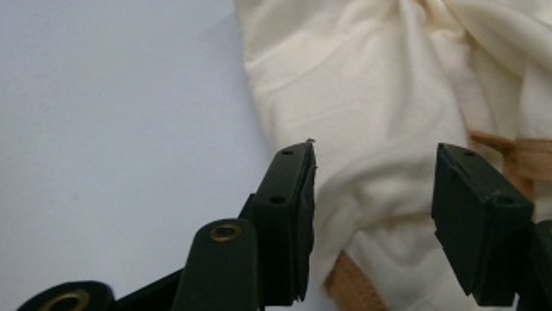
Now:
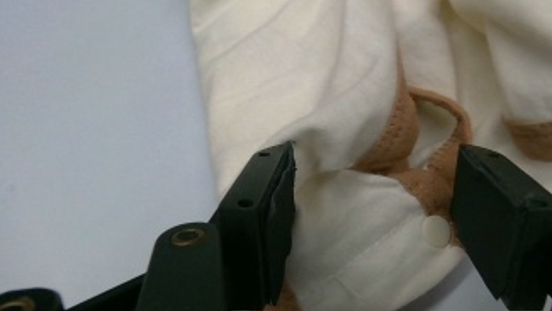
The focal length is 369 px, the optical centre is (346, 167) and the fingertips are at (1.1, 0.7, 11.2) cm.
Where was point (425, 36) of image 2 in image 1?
[463, 82]
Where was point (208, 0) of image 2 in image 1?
[262, 38]
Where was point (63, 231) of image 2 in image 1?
[120, 237]
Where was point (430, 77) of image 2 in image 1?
[469, 115]
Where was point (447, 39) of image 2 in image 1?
[479, 86]
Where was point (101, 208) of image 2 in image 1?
[156, 218]
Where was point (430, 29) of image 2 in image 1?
[467, 77]
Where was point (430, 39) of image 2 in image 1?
[467, 85]
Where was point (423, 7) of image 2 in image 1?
[460, 58]
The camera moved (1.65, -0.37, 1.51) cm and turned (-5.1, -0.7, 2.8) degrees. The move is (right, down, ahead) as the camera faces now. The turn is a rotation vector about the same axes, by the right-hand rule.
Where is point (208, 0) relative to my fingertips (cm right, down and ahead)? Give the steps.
Same point in image 1: (262, 38)
Lens distortion: small
With the camera's turn undone = (262, 38) rotated by (5.1, 0.7, -2.8) degrees = (257, 5)
Shift in x = 257 - 208 = 49 px
Pixels from centre = 257 - 346 = -89 px
Depth = (focal length * move right - pixels from centre * move ahead) / shift = (369 * 1.65 - (-89) * 1.51) / 49 = (608.85 - (-134.39)) / 49 = 743.24 / 49 = 15.2 cm
Right of the camera = (x - centre x) * depth / focal length = (208 - 346) * 15.2 / 369 = -5.7 cm
Down from the camera = (y - centre y) * depth / focal length = (0 - 167) * 15.2 / 369 = -6.9 cm
From the fingertips = (right, down, depth) - fingertips = (-5.7, -6.9, 15.2) - (1.1, 0.7, 11.2) = (-6.8, -7.6, 4.0) cm
Between the fingers? no
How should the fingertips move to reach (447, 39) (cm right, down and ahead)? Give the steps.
Same point in image 1: (479, 86)
Lens distortion: small
With the camera's turn undone = (479, 86) rotated by (5.1, 0.7, -2.8) degrees = (482, 44)
Shift in x = 482 - 447 = 35 px
Pixels from centre = 482 - 346 = 136 px
Depth = (focal length * move right - pixels from centre * move ahead) / shift = (369 * 1.65 - 136 * 1.51) / 35 = (608.85 - 205.36) / 35 = 403.49 / 35 = 11.5 cm
Right of the camera = (x - centre x) * depth / focal length = (447 - 346) * 11.5 / 369 = 3.1 cm
Down from the camera = (y - centre y) * depth / focal length = (39 - 167) * 11.5 / 369 = -4.0 cm
From the fingertips = (right, down, depth) - fingertips = (3.1, -4.0, 11.5) - (1.1, 0.7, 11.2) = (2.0, -4.7, 0.3) cm
Between the fingers? no
